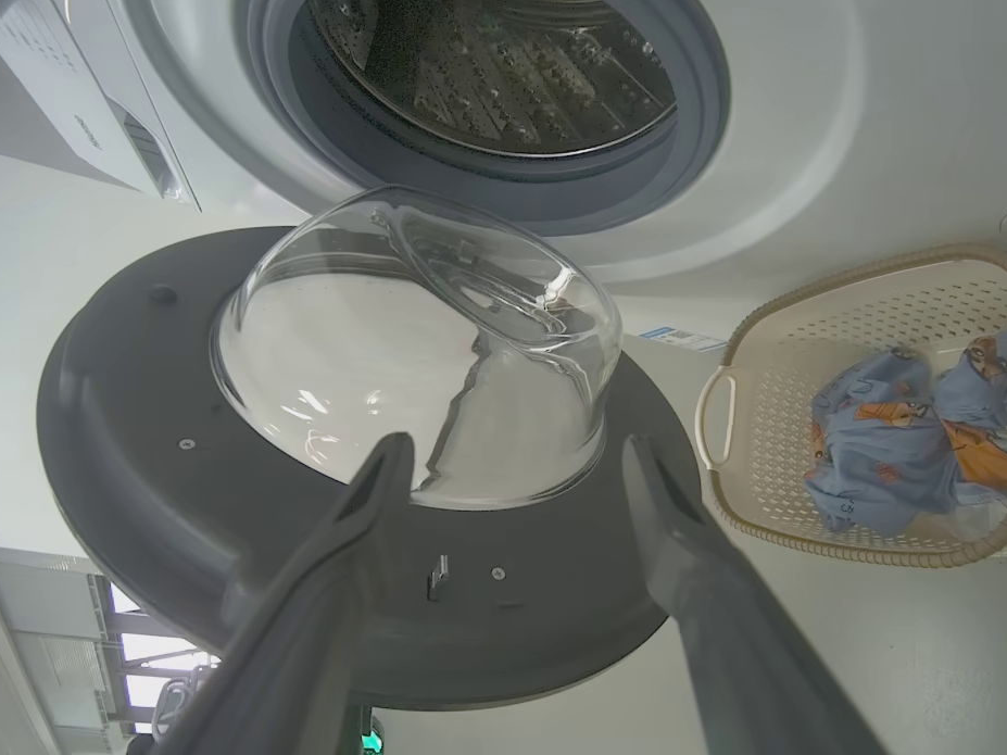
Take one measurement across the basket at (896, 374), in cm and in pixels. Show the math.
True size ≈ 23.2 cm
Edge pixels: (879, 262), (925, 566)
Apparent size = √((925 − 879)² + (566 − 262)²) = 307 px
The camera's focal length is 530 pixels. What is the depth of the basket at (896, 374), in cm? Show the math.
Depth = focal length × true size / apparent size = 530 × 23.2 / 307 = 40.1 cm
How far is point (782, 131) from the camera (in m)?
0.336
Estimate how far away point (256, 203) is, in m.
0.542
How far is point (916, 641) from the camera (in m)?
0.456
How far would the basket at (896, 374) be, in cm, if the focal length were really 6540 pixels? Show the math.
Depth = focal length × true size / apparent size = 6540 × 23.2 / 307 = 494.2 cm
